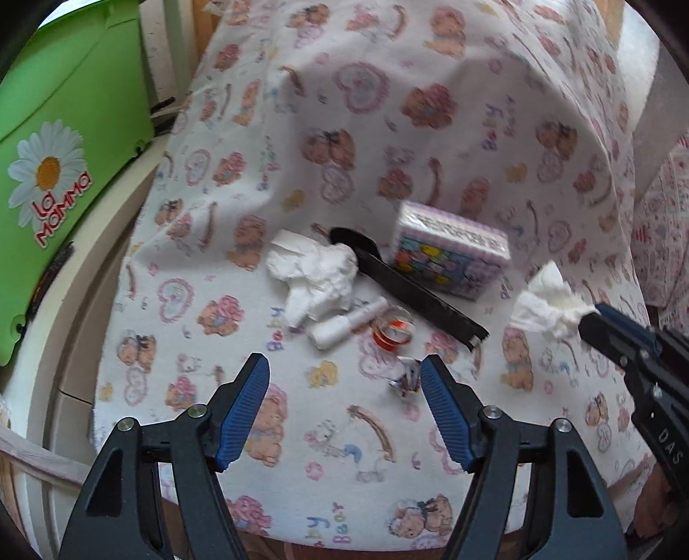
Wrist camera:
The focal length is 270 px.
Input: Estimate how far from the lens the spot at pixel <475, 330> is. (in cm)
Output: Close to 15.0 centimetres.
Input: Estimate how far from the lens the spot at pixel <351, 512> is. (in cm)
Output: Close to 10.2 centimetres.
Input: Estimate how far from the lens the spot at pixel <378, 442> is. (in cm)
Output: Close to 12.6 centimetres.
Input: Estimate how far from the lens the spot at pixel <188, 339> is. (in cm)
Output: Close to 15.5 centimetres.
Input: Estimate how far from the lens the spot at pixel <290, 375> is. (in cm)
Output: Close to 14.7 centimetres.
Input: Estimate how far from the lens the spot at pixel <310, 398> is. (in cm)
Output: Close to 14.0 centimetres.
